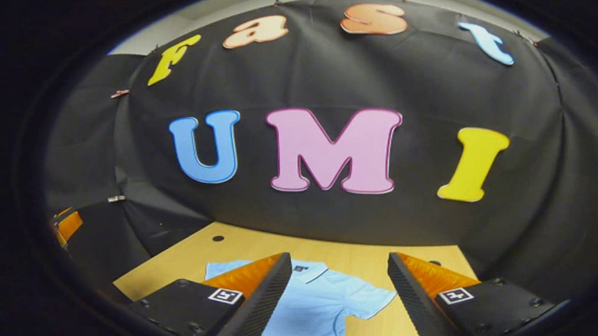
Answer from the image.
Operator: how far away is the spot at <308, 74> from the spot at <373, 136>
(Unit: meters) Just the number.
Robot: 0.283
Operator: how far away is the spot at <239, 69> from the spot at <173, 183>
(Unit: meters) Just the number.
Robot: 0.541
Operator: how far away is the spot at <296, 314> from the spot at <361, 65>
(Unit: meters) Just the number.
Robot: 0.816
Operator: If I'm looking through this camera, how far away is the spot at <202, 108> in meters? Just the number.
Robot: 0.664
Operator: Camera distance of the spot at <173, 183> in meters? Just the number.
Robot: 0.697
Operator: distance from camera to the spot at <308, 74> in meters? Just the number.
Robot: 0.531
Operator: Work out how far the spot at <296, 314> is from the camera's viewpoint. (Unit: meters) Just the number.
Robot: 0.414
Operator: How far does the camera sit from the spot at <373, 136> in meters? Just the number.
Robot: 0.529
